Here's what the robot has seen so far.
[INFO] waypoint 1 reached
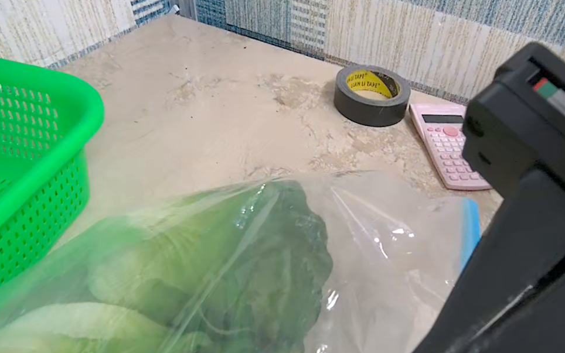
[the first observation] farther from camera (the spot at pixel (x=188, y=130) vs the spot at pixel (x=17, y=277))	spot at pixel (x=188, y=130)
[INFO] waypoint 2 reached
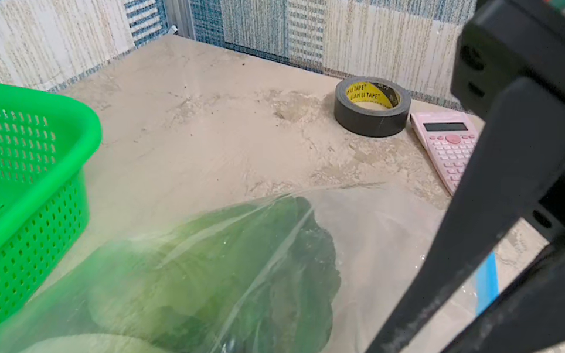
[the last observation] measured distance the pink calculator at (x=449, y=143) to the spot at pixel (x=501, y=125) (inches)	17.5
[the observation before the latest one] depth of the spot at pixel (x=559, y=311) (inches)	3.5
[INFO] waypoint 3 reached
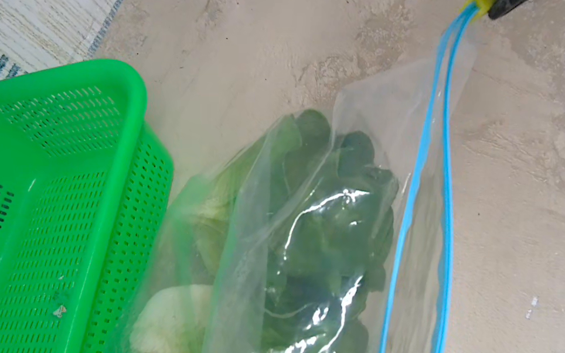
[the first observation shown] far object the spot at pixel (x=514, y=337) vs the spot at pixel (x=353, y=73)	spot at pixel (x=353, y=73)
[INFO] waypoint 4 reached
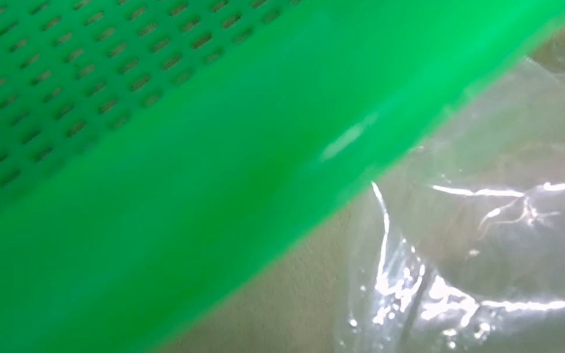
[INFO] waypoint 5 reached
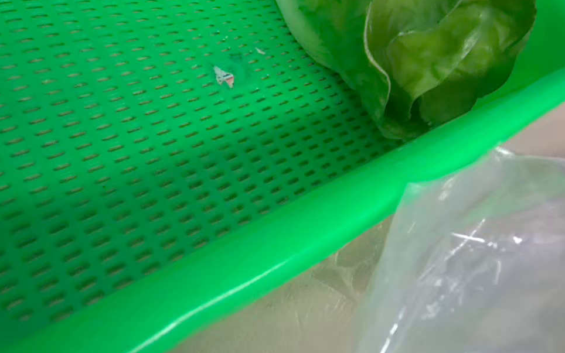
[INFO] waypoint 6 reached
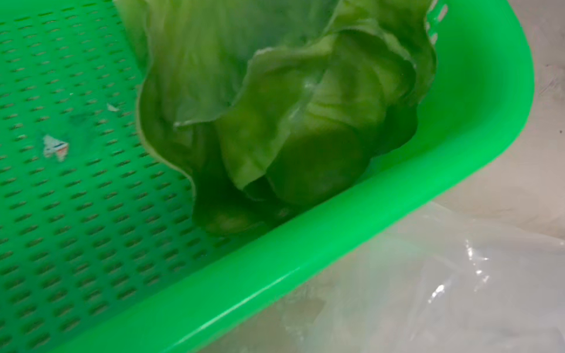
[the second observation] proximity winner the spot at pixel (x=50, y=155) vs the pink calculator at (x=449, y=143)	spot at pixel (x=50, y=155)
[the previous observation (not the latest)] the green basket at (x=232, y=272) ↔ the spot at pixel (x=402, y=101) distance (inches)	5.7
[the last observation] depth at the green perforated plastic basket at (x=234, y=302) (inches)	3.8
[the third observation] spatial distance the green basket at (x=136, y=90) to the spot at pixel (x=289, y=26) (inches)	7.7
